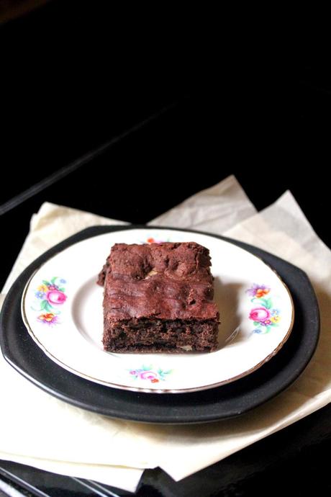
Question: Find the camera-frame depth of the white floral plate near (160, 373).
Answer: about 0.638 meters

